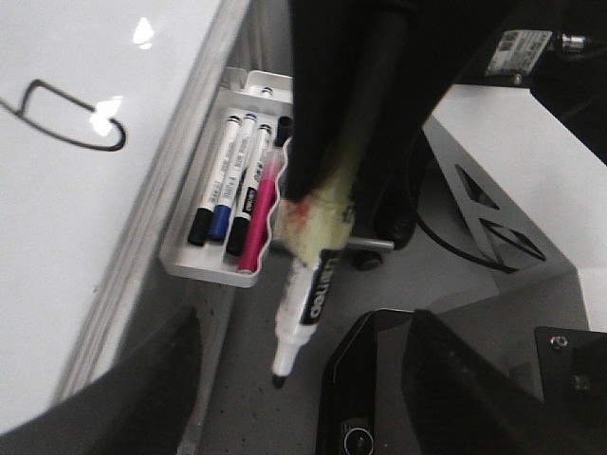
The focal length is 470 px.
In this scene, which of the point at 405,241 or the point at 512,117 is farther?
the point at 405,241

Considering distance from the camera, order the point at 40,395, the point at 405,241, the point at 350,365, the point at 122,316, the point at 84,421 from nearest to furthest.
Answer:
the point at 84,421, the point at 40,395, the point at 122,316, the point at 350,365, the point at 405,241

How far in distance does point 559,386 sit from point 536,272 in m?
0.185

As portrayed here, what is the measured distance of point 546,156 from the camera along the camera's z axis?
440 mm

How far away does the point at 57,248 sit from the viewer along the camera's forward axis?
20.0 cm

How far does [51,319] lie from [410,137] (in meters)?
0.160

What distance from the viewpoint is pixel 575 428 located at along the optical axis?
0.069m

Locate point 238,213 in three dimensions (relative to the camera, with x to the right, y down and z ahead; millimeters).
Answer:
(-58, 5, 416)

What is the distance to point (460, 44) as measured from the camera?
11.1cm

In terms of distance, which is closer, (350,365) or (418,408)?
(418,408)

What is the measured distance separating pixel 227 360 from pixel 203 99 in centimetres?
84.5

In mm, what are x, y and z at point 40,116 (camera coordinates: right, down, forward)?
(-117, -41, 210)

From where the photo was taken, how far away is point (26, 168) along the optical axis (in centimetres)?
20.0

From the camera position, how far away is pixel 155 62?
0.264 m

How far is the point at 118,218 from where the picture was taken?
22.2cm

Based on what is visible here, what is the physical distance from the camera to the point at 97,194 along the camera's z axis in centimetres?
21.9

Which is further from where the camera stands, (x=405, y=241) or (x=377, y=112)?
(x=405, y=241)

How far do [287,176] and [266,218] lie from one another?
279 mm

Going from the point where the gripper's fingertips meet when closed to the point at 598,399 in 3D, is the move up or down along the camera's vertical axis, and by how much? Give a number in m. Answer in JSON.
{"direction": "down", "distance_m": 0.085}

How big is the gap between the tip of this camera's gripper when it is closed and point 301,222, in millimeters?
41

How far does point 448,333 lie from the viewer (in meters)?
0.100

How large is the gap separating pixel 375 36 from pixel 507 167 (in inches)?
14.16

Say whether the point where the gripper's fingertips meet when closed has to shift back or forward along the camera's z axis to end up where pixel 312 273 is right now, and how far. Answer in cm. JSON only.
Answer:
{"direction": "forward", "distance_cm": 3.0}

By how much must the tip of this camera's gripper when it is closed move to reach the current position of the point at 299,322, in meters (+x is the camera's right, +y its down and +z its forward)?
(-0.001, 0.004, 0.034)

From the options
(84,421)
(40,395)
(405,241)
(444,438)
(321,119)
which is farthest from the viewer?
(405,241)

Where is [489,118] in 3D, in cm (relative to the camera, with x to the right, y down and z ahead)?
(17.8, -8.6, 45.0)

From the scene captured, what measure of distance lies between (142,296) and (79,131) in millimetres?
83
